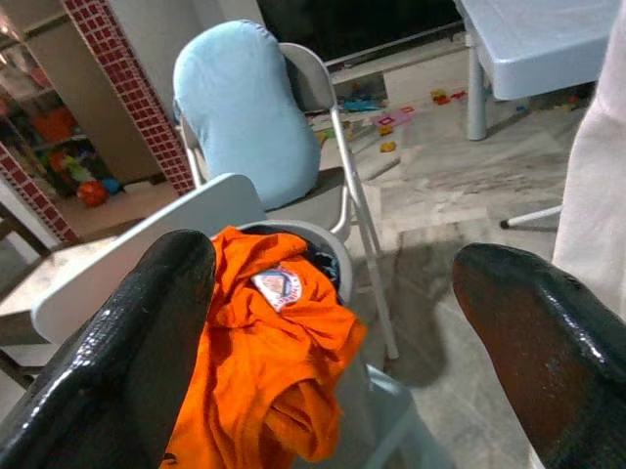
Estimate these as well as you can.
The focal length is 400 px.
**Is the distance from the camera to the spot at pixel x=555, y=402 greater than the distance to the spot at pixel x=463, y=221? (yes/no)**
no

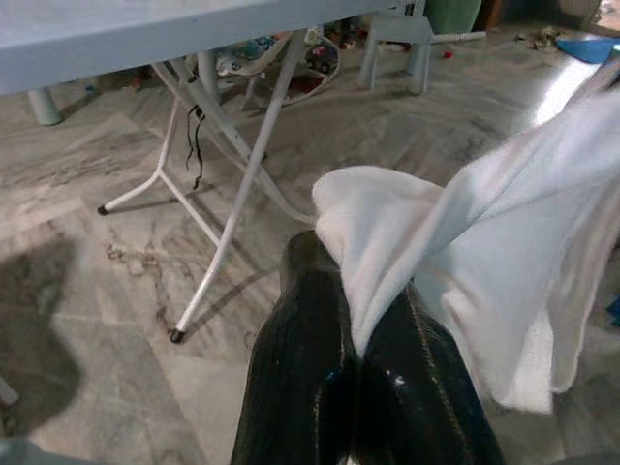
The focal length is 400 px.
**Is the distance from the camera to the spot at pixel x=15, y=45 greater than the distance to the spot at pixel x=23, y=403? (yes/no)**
no

